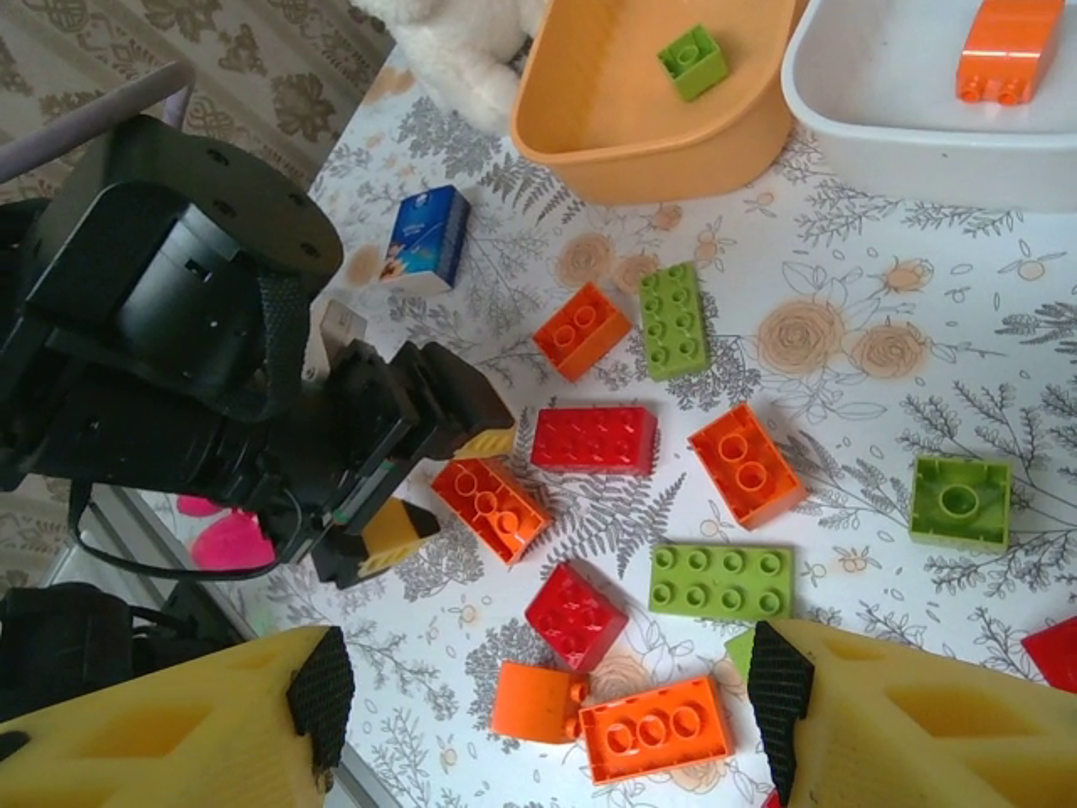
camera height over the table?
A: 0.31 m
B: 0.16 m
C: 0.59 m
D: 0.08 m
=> A
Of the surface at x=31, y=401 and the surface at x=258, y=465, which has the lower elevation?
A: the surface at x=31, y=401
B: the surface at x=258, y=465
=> B
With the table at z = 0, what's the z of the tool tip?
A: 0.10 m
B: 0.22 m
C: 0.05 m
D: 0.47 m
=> B
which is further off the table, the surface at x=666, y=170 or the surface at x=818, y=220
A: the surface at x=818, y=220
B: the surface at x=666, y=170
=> B
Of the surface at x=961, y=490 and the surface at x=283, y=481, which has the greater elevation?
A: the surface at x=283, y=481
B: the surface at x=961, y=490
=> A
